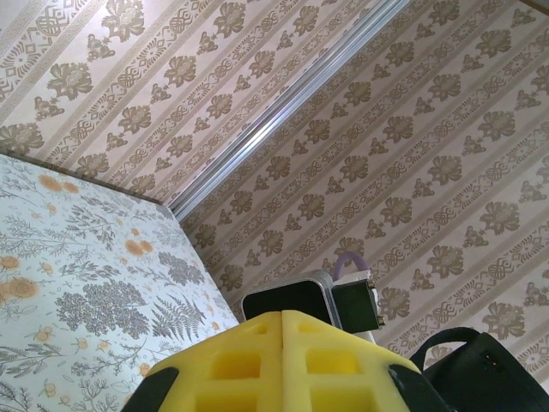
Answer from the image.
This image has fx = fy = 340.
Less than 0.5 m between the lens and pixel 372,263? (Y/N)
N

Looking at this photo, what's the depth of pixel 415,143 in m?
0.751 m

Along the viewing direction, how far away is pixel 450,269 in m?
0.668 m

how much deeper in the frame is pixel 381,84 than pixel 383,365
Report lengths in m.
0.751 m

